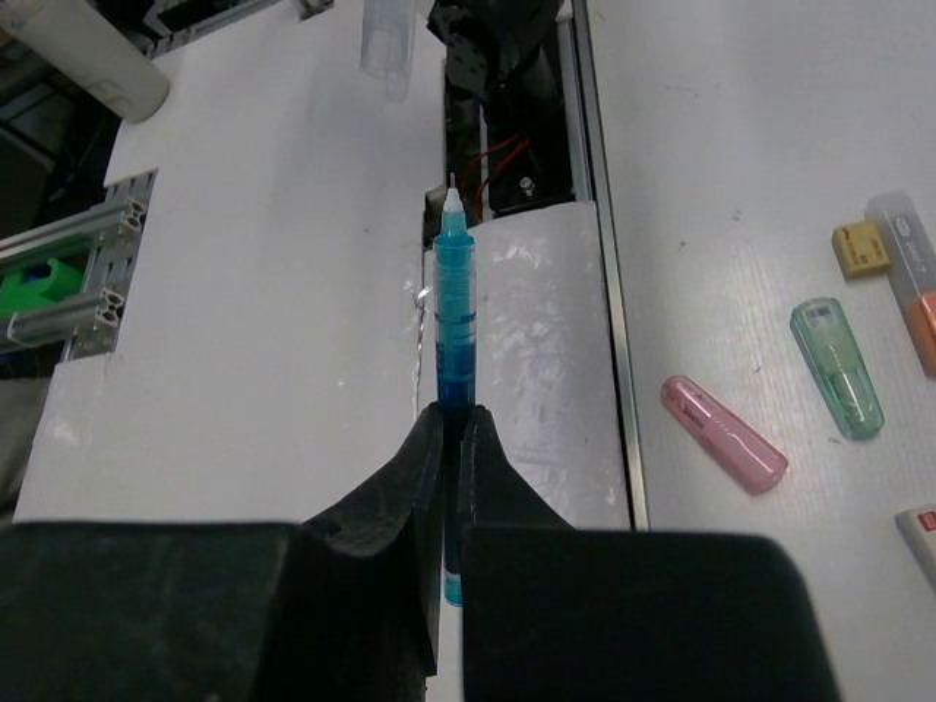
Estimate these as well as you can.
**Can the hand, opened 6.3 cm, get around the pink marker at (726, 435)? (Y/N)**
Y.

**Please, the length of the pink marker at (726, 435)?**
8.6 cm.

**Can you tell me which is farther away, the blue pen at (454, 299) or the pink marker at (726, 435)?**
The pink marker.

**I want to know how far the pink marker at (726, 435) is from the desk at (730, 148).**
21.6 cm.

